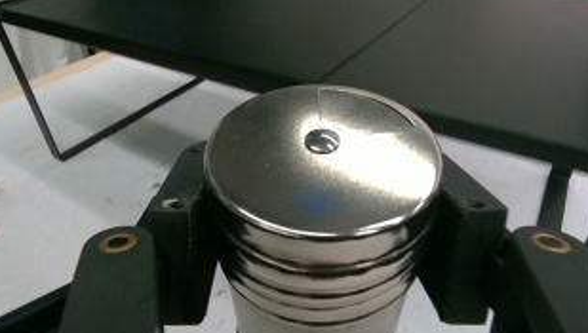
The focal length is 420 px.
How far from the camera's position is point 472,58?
204 millimetres

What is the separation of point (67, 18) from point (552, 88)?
0.30 m

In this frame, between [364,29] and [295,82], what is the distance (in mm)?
78

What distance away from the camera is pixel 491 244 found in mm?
73

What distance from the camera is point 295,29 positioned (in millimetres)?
245

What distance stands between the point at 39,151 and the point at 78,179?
0.08m

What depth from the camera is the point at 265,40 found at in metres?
0.23

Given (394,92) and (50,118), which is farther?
(50,118)

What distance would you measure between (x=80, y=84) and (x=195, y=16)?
34.0 cm

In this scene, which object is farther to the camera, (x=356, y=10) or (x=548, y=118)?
(x=356, y=10)

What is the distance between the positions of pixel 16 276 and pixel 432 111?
0.29 meters

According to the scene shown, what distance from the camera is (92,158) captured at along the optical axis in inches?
15.54

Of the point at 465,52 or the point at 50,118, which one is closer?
the point at 465,52

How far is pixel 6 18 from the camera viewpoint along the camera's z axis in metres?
0.31

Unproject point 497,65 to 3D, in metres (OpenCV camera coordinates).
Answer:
(0.095, -0.047, 0.196)

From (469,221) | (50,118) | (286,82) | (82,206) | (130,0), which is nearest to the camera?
(469,221)

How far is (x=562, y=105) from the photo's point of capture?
6.48 inches

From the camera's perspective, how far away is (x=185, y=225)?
68mm

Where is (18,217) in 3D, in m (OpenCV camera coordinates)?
(-0.229, 0.043, 0.331)

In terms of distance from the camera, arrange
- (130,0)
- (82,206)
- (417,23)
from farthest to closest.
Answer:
(82,206) > (130,0) > (417,23)

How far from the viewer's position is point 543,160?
0.489 feet

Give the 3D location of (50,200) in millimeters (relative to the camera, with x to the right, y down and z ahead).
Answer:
(-211, 30, 347)

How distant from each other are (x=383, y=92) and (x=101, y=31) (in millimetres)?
189
